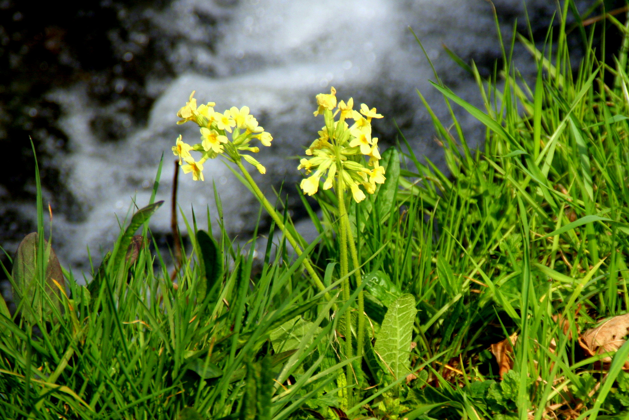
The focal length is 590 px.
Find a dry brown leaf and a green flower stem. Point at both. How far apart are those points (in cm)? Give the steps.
Dry brown leaf: at (504, 354), depth ≈ 40.0 cm
Green flower stem: at (344, 269), depth ≈ 34.7 cm
Difference in the image plane ≈ 12.9 cm
Depth difference = 40.0 - 34.7 = 5.3 cm
Straight-line distance = sqrt(difference in the image plane^2 + depth difference^2) = sqrt(12.9^2 + 5.3^2) = 13.9 cm
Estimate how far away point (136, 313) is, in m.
0.38
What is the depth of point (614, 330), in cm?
38.2
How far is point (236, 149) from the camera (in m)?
0.35
